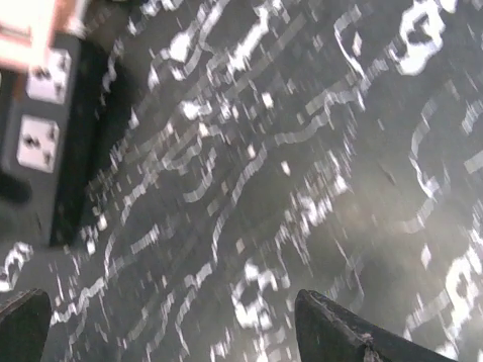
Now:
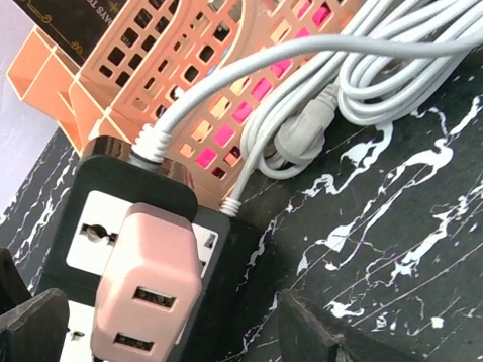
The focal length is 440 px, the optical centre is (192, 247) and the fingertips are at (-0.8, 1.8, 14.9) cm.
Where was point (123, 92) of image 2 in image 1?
out of view
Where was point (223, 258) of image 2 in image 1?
[78, 89]
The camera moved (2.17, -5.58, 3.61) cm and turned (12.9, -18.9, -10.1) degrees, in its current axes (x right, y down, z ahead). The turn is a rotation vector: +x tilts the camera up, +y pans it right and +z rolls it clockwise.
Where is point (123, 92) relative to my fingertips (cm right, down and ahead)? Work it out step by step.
In image 1: out of view, so can't triangulate
Estimated depth: about 34.5 cm
Right of the camera = (x - centre x) * depth / focal length = (123 - 192) * 34.5 / 440 = -5.4 cm
Down from the camera = (y - centre y) * depth / focal length = (92 - 247) * 34.5 / 440 = -12.2 cm
Offset = (right, down, depth) - fingertips = (-5.4, -12.2, 34.5) - (-0.8, 1.8, 14.9) = (-4.6, -14.0, 19.6) cm
If I closed now, would that point be between the fingertips? no
